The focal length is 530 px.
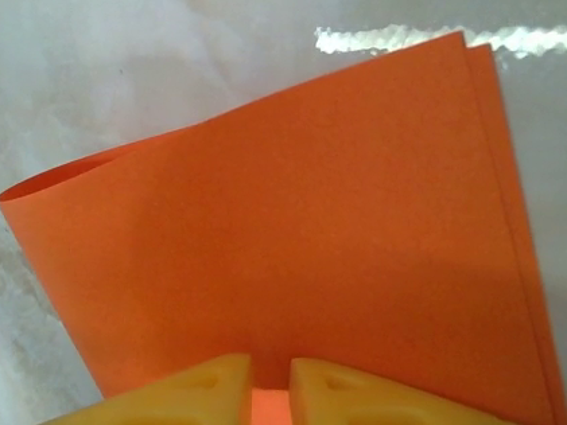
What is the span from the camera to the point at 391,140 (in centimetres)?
6.5

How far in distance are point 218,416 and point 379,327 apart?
0.083ft

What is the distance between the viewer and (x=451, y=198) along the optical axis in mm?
64

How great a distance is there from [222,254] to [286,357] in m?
0.020

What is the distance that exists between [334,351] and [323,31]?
48 mm

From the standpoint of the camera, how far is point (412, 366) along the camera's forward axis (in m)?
0.076

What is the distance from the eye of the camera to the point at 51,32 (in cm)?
10.9

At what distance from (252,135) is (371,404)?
4.1 cm

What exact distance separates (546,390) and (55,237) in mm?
98

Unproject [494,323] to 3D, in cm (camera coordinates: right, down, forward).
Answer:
(2.6, 1.4, 6.7)

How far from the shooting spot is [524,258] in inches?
2.42

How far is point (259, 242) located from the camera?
84mm

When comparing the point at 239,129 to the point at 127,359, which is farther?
the point at 127,359

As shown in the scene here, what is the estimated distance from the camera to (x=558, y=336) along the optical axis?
6.2cm

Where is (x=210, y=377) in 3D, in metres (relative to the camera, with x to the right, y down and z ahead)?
(-0.011, 0.025, 0.082)

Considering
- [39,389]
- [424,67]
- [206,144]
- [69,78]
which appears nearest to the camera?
[424,67]

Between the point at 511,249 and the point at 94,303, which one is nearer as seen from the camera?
the point at 511,249

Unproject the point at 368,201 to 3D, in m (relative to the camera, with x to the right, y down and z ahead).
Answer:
(0.011, -0.002, 0.071)

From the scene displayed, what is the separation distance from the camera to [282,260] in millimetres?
83

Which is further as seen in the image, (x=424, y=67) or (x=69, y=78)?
(x=69, y=78)

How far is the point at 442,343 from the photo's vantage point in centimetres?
7.2

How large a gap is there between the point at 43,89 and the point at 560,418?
116 mm

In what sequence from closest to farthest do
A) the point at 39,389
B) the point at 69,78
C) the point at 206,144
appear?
the point at 206,144, the point at 69,78, the point at 39,389
